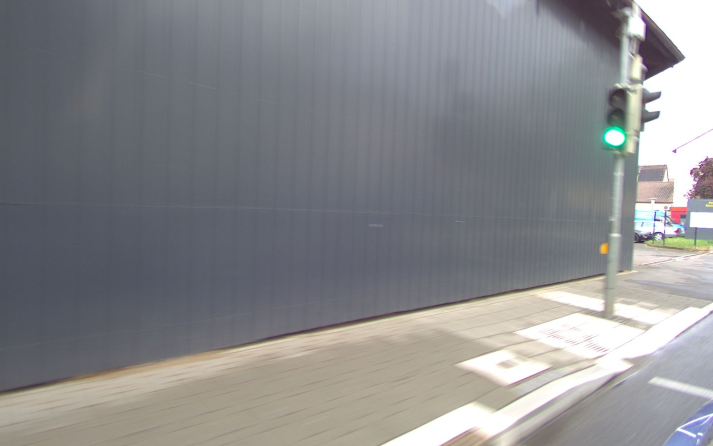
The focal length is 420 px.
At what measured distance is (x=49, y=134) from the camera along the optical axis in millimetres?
2904

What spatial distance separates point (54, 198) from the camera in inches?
117

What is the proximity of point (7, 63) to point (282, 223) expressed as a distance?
2386 millimetres

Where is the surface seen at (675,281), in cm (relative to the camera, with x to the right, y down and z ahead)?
(723, 128, 976)

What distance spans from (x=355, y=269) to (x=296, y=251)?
2.70ft

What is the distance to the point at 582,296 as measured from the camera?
24.7 ft

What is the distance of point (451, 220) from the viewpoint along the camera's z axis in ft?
19.9

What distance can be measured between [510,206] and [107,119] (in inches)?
235

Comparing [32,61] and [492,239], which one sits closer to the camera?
[32,61]

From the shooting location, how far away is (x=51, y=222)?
2.95 meters

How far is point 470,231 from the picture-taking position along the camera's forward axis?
21.1 ft

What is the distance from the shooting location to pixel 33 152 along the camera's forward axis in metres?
2.85

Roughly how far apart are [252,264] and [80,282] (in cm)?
138

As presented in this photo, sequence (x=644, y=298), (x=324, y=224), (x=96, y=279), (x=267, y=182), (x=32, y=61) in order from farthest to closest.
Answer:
(x=644, y=298)
(x=324, y=224)
(x=267, y=182)
(x=96, y=279)
(x=32, y=61)

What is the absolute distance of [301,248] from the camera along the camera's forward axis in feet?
14.4

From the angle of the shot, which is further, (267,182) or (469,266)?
(469,266)

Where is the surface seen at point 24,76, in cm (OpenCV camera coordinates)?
(-224, -95, 282)

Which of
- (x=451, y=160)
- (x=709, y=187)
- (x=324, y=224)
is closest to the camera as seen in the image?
(x=324, y=224)

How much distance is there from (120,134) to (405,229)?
336 centimetres

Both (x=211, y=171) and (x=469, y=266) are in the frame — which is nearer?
(x=211, y=171)

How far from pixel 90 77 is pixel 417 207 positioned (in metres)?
3.80

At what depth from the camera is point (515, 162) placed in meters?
7.23

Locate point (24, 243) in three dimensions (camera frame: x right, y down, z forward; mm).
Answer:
(-2274, 135, 2873)
